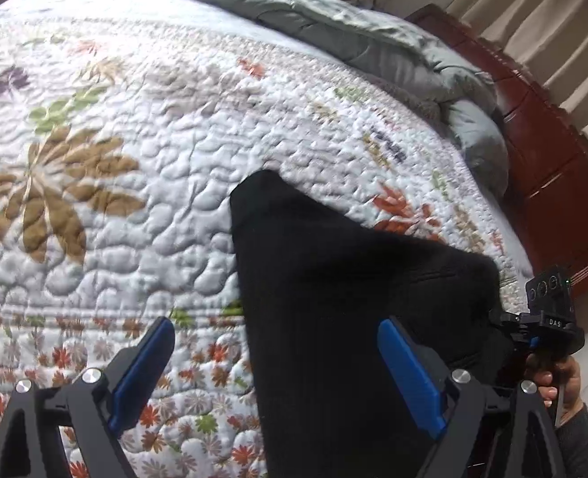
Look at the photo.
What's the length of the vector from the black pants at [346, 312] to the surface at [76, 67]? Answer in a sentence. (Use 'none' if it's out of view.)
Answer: From the black pants at [346, 312] to the surface at [76, 67] it is 39.2 centimeters.
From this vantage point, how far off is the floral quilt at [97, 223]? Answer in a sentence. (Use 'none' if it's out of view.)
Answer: The estimated depth of the floral quilt at [97, 223] from the camera is 14.1 centimeters.
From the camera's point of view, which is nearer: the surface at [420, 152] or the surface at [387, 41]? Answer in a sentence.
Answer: When the surface at [420, 152] and the surface at [387, 41] are compared by distance to the camera, the closer is the surface at [420, 152].
